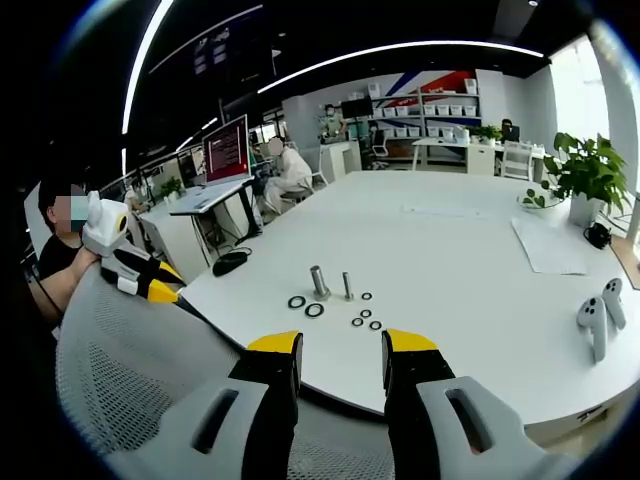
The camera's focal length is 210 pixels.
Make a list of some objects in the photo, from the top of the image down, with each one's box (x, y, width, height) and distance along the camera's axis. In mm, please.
1. white storage bin: [436, 104, 13, 12]; 3762 mm
2. white storage bin: [450, 105, 12, 11]; 3566 mm
3. computer monitor: [203, 115, 48, 70]; 743 mm

